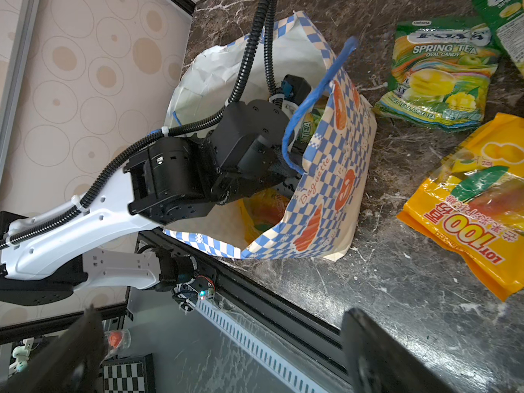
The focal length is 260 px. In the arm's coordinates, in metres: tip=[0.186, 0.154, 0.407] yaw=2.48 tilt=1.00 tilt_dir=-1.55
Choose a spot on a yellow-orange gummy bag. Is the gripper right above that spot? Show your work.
Yellow-orange gummy bag: pixel (503, 202)
Going straight down, the gripper lands at: (412, 263)
Offset right in the image ≈ 0.101 m
Offset up in the image ≈ 0.066 m
Image right, in the arm's axes = (cos(yaw), sin(yaw)) = (cos(2.48), sin(2.48)) = (-0.789, 0.614)
Image up, in the arm's axes = (-sin(yaw), cos(yaw)) = (-0.614, -0.789)
Move = offset right * image right + offset up * image up = 0.101 * (-0.789, 0.614) + 0.066 * (-0.614, -0.789) = (-0.120, 0.010) m
Target = tip + move = (0.186, 0.154) + (-0.120, 0.010) = (0.066, 0.164) m
Distance to move = sqrt((-0.120)^2 + 0.010^2) = 0.120 m
Lined up (within 0.02 m)? 0.120 >= 0.02, so no
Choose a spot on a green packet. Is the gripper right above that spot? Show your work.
Green packet: pixel (445, 52)
Going straight down, the gripper lands at: (412, 263)
Offset right in the image ≈ 0.082 m
Offset up in the image ≈ 0.261 m
Image right, in the arm's axes = (cos(yaw), sin(yaw)) = (cos(2.48), sin(2.48)) = (-0.789, 0.614)
Image up, in the arm's axes = (-sin(yaw), cos(yaw)) = (-0.614, -0.789)
Move = offset right * image right + offset up * image up = 0.082 * (-0.789, 0.614) + 0.261 * (-0.614, -0.789) = (-0.225, -0.156) m
Target = tip + move = (0.186, 0.154) + (-0.225, -0.156) = (-0.039, -0.002) m
Distance to move = sqrt((-0.225)^2 + (-0.156)^2) = 0.274 m
Lined up (within 0.02 m)? 0.274 >= 0.02, so no
